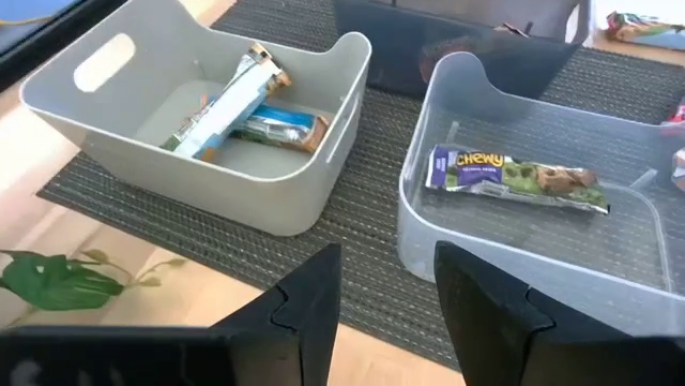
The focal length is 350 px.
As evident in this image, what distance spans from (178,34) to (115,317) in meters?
0.22

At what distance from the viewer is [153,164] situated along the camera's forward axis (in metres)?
0.20

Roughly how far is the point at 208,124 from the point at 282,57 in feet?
0.25

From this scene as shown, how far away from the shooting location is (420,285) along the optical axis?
0.23 meters

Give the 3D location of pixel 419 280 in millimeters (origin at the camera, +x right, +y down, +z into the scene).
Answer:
(50, 57, 235)

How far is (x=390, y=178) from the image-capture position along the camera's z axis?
0.28 m

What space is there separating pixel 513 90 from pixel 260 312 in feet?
0.88

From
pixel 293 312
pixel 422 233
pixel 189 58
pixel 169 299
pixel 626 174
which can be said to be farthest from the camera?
pixel 189 58

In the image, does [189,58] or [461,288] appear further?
[189,58]

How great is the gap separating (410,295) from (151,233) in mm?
187

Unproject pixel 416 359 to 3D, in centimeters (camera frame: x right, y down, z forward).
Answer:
(4.4, 10.0, 21.1)

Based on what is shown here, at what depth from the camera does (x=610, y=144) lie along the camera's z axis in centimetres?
25.0

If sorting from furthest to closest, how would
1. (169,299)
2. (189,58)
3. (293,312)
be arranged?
1. (189,58)
2. (169,299)
3. (293,312)

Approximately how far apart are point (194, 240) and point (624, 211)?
0.32 m

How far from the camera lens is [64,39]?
0.37 meters

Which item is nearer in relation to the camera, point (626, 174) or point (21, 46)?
point (626, 174)

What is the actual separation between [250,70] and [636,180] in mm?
307

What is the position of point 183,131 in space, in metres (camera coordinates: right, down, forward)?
(-0.123, -0.049, 0.262)

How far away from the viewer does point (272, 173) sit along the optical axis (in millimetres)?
268

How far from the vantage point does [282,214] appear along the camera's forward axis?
20.5 cm

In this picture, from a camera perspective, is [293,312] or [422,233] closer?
[293,312]

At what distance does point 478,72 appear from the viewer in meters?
0.22

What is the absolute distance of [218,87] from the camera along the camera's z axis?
313 mm
